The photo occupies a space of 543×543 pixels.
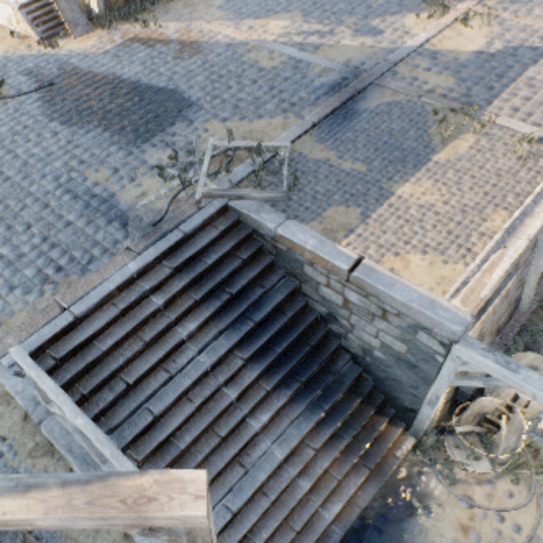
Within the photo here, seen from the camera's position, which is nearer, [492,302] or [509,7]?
[492,302]

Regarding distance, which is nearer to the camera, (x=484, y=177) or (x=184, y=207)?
(x=184, y=207)

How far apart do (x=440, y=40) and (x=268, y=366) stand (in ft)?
29.0

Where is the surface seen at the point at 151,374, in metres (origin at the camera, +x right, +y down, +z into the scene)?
(-1.85, 1.58, 7.74)

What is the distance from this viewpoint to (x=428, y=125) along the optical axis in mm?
10676

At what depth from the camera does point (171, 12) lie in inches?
562

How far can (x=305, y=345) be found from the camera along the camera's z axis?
9.12m

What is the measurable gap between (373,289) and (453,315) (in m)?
1.10

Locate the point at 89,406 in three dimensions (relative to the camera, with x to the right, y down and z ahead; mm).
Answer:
(-2624, 1932, 7128)

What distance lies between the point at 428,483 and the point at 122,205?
7039 mm

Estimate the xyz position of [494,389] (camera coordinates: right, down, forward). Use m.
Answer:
(3.71, 2.05, 9.82)

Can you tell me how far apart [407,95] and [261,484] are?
318 inches

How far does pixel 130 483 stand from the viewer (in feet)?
9.34

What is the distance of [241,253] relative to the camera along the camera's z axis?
8988mm

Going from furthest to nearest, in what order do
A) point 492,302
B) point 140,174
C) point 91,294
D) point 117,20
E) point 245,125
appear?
1. point 117,20
2. point 245,125
3. point 140,174
4. point 492,302
5. point 91,294

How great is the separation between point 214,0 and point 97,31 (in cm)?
340

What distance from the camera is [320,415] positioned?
8.84 m

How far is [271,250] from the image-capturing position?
9.17 meters

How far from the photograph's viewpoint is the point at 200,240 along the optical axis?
8.64 meters

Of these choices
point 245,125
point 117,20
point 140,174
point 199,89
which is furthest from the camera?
point 117,20

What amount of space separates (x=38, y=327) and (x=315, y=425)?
4.77m

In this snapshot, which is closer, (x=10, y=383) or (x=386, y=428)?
(x=10, y=383)

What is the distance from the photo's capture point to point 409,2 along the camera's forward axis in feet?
47.0
